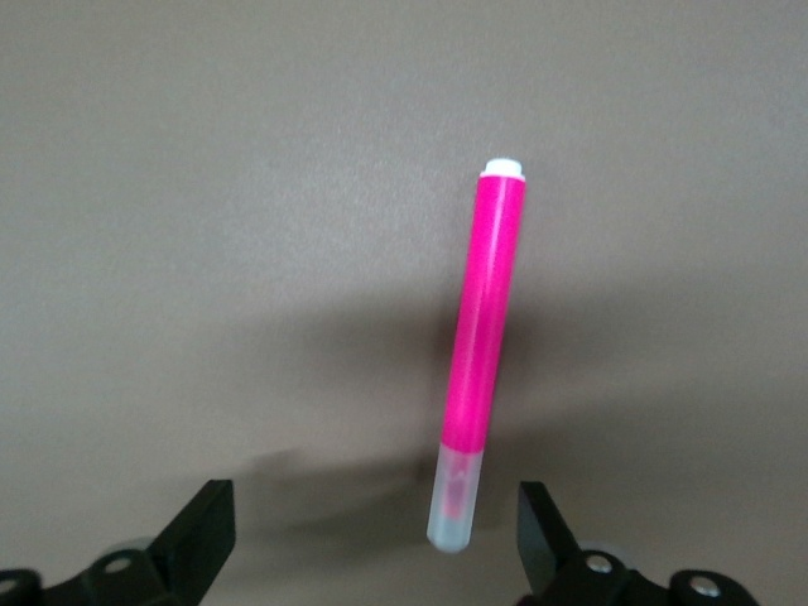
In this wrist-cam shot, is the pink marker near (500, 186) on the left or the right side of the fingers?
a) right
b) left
a)

